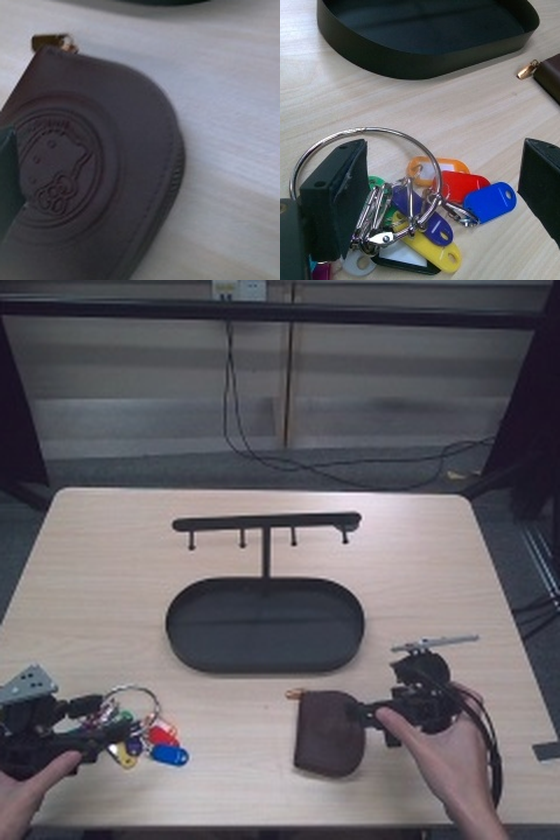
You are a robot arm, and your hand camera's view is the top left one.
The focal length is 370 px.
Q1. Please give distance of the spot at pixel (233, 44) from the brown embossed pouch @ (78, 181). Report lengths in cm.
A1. Somewhere around 9.3 cm.

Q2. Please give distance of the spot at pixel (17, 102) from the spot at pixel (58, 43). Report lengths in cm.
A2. Somewhere around 4.2 cm.

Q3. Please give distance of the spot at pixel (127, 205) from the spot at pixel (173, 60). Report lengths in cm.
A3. Somewhere around 7.5 cm.

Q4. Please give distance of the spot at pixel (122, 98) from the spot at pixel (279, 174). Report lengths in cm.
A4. Somewhere around 7.0 cm.

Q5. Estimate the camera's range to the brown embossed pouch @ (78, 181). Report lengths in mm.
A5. I'd say 141 mm.

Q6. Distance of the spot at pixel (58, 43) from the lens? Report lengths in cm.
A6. Maybe 18.3 cm.

